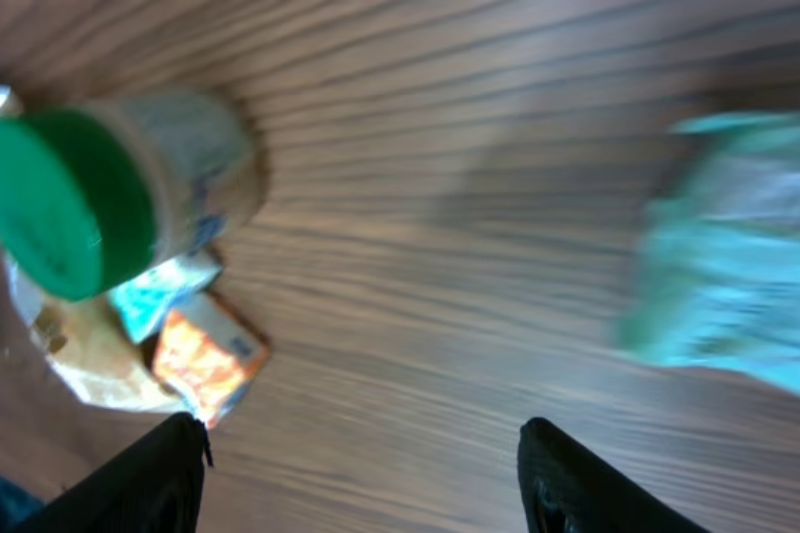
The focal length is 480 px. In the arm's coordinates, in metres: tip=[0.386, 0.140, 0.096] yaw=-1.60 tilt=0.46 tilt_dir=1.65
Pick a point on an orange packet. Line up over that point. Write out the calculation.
Orange packet: pixel (214, 353)
Where the gripper would land: (499, 244)
Gap right in the picture ~ -0.130 m
Gap up in the picture ~ -0.080 m
Picture right, in the arm's axes = (cos(yaw), sin(yaw)) = (cos(-1.60), sin(-1.60)) = (-0.029, -1.000)
Picture up, in the arm's axes = (-sin(yaw), cos(yaw)) = (1.000, -0.029)
Move = gap right * picture right + gap up * picture up = -0.130 * (-0.029, -1.000) + (-0.080) * (1.000, -0.029) = (-0.076, 0.132) m
New position = tip + move = (0.386, 0.140) + (-0.076, 0.132) = (0.310, 0.272) m
Length of the move = sqrt((-0.076)**2 + 0.132**2) = 0.152 m
Lined up before moving (within 0.02 m)? 0.152 >= 0.02, so no
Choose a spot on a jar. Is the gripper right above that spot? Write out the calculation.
Jar: pixel (114, 179)
Where the gripper would land: (499, 244)
Gap right in the picture ~ -0.110 m
Gap up in the picture ~ 0.028 m
Picture right, in the arm's axes = (cos(yaw), sin(yaw)) = (cos(-1.60), sin(-1.60)) = (-0.029, -1.000)
Picture up, in the arm's axes = (-sin(yaw), cos(yaw)) = (1.000, -0.029)
Move = gap right * picture right + gap up * picture up = -0.110 * (-0.029, -1.000) + 0.028 * (1.000, -0.029) = (0.031, 0.109) m
New position = tip + move = (0.386, 0.140) + (0.031, 0.109) = (0.417, 0.249) m
Length of the move = sqrt(0.031**2 + 0.109**2) = 0.113 m
Lined up (within 0.02 m)? 0.113 >= 0.02, so no
